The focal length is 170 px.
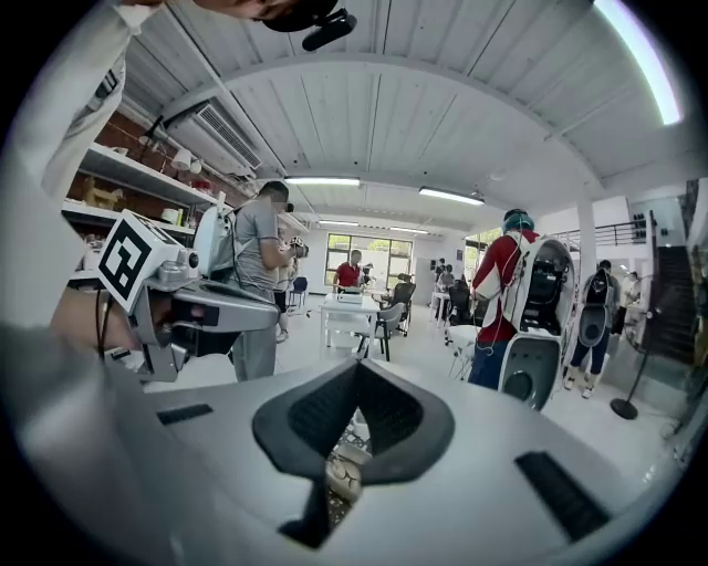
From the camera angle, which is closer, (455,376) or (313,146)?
(455,376)

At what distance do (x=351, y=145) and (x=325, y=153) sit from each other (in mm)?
440

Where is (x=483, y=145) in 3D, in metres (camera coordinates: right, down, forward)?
(1.543, -1.647, 1.441)

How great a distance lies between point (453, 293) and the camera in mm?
2802

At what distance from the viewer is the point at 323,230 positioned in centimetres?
495.6

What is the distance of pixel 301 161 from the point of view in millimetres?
2354

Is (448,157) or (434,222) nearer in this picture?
(448,157)

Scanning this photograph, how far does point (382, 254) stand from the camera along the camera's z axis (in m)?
4.790

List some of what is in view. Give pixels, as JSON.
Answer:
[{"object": "case", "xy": [341, 474]}]

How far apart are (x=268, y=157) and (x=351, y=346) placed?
10.883 feet

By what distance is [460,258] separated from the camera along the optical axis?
4.901 m

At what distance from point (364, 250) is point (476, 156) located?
353.6 cm

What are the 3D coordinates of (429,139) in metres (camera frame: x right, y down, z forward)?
(0.875, -1.732, 1.642)

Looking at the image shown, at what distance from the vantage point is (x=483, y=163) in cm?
175.9

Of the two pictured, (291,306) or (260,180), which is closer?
(260,180)

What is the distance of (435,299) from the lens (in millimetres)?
4068

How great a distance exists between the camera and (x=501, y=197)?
2.475 m

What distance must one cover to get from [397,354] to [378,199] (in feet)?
10.853
